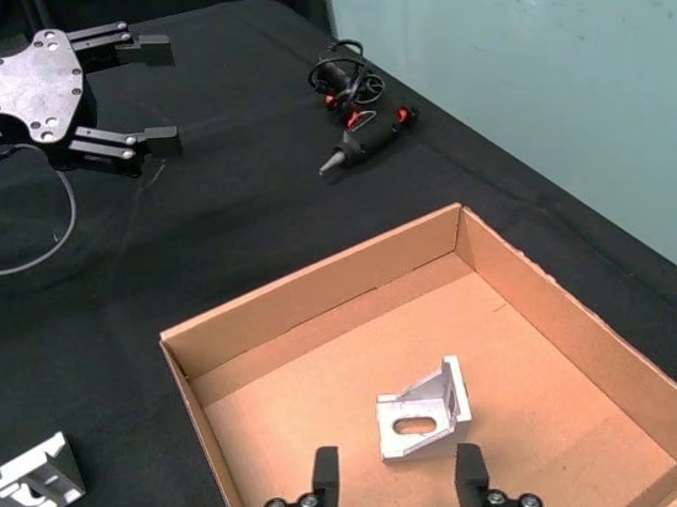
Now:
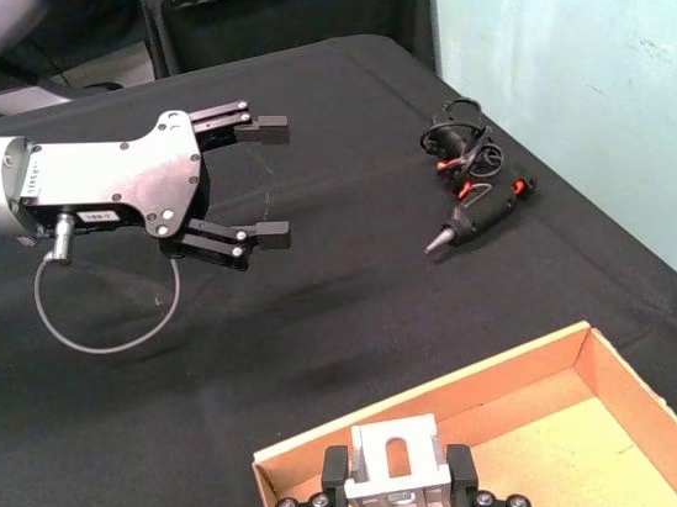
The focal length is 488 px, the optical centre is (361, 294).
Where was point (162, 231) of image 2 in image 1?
[47, 137]
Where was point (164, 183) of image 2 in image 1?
[45, 94]
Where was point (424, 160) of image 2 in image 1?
[316, 102]
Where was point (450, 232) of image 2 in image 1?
[341, 154]
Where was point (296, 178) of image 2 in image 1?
[193, 124]
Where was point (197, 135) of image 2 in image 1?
[77, 53]
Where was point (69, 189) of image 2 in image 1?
out of view
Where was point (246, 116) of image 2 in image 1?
[126, 36]
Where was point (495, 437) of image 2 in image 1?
[388, 311]
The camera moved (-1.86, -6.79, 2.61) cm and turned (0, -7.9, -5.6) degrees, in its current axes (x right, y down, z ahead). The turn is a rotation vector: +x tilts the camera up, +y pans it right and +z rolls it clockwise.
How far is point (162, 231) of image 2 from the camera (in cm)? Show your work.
Match in image 1: (47, 137)
Lens distortion: small
Corrected for the turn = (47, 137) rotated by (0, 7.9, 5.6) degrees = (150, 124)
Parallax in y = 124 - 231 = -107 px
Pixels from centre = 124 - 294 = -170 px
Depth = (focal length · move down - pixels from centre · move ahead) / parallax = (488 · (-6.79) - (-170) · 2.61) / (-107) = (-3313.52 - (-443.7)) / (-107) = -2869.82 / (-107) = 26.8 cm
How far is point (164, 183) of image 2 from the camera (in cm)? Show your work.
Match in image 1: (45, 94)
Lens distortion: small
Corrected for the turn = (45, 94) rotated by (0, 7.9, 5.6) degrees = (152, 84)
Parallax in y = 84 - 183 = -99 px
Pixels from centre = 84 - 294 = -210 px
Depth = (focal length · move down - pixels from centre · move ahead) / parallax = (488 · (-6.79) - (-210) · 2.61) / (-99) = (-3313.52 - (-548.1)) / (-99) = -2765.42 / (-99) = 27.9 cm
